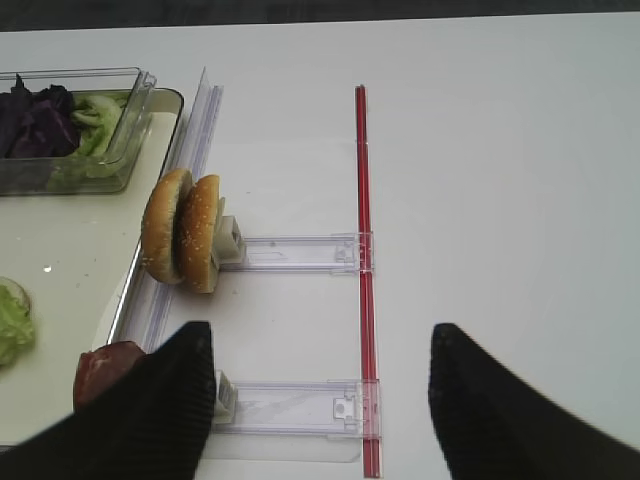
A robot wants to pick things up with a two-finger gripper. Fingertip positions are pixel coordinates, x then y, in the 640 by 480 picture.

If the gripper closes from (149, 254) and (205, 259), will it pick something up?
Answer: No

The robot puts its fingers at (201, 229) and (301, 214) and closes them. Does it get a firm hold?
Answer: No

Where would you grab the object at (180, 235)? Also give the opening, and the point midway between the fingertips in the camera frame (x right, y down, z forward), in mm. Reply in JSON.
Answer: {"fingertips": [[136, 233], [234, 202]], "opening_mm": 73, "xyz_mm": [-102, -5, 364]}

